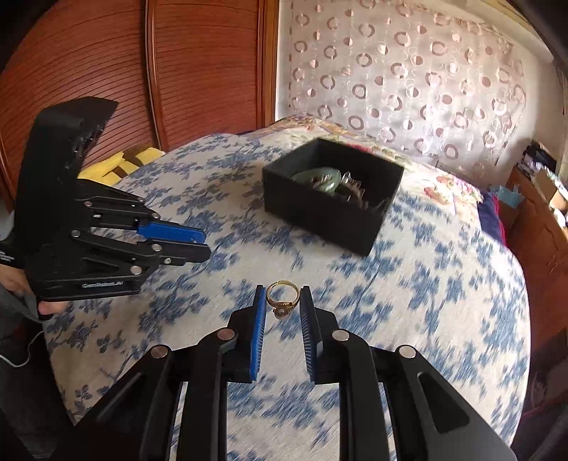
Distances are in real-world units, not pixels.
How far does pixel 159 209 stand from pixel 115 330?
0.171 m

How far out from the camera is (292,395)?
12.1cm

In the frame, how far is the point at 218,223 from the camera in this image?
0.238 meters

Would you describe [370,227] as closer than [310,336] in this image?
No

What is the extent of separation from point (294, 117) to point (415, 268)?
1.418m

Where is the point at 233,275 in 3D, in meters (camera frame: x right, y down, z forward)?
(-0.044, 0.033, 0.192)

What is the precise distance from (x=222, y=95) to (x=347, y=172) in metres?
1.043

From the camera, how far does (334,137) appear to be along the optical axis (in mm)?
1205

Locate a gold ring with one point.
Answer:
(282, 297)

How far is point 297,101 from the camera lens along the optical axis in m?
1.951

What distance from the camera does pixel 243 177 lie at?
1.009ft

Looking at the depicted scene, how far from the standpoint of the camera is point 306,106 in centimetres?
193.8

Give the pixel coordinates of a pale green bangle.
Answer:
[318,178]

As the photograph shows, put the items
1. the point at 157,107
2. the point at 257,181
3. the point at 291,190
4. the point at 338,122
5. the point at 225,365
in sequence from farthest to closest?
1. the point at 338,122
2. the point at 157,107
3. the point at 257,181
4. the point at 291,190
5. the point at 225,365

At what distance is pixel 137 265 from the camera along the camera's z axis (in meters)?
0.113

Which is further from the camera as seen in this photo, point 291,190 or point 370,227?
point 291,190

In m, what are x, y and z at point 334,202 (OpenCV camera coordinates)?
(0.045, -0.033, 0.187)

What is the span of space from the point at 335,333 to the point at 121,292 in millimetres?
110

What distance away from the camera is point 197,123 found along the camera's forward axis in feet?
2.995
